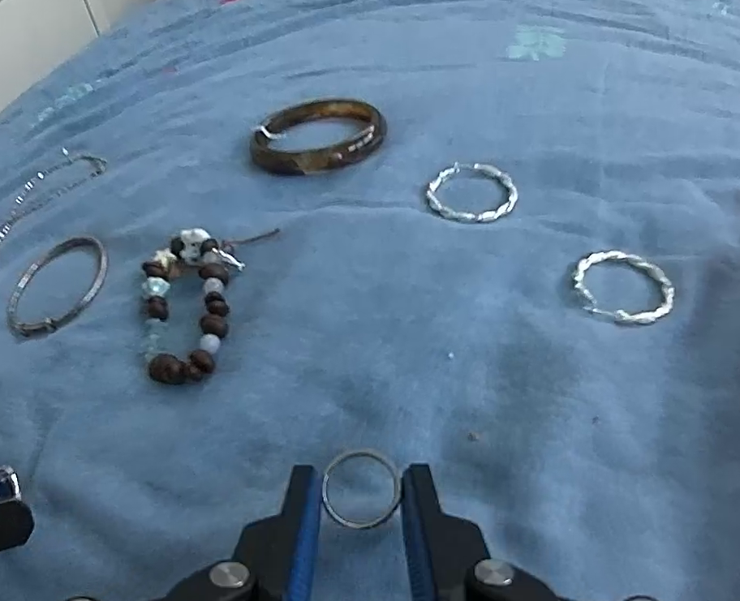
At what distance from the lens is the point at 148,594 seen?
12.0 cm

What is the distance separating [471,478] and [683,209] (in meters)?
0.16

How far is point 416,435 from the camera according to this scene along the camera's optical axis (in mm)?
141

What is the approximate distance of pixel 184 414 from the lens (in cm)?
16.3

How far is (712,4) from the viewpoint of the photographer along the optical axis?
1.568 feet

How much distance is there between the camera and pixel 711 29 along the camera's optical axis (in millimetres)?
392

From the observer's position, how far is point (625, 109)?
262 millimetres

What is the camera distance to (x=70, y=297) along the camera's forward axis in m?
0.23

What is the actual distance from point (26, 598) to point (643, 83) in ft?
1.46

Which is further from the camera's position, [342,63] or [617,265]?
[342,63]

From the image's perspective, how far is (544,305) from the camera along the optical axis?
166 millimetres

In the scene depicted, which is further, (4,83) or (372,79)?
(4,83)

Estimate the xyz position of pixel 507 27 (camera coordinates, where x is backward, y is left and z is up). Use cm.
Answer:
(-38.5, -12.2, 24.6)

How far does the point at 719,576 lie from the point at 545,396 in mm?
77

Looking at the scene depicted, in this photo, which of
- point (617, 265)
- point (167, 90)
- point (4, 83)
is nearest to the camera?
point (617, 265)

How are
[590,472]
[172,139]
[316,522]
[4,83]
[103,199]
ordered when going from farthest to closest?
[4,83], [172,139], [103,199], [590,472], [316,522]

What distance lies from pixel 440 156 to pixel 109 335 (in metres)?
0.18

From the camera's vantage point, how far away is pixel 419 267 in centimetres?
18.7

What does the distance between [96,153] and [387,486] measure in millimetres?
343

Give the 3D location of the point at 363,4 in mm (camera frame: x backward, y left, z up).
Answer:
(-482, 6, 329)

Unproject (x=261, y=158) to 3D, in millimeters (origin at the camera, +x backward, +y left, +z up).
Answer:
(-255, 57, 77)

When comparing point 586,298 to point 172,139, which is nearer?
point 586,298

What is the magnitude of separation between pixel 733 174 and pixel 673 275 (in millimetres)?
106
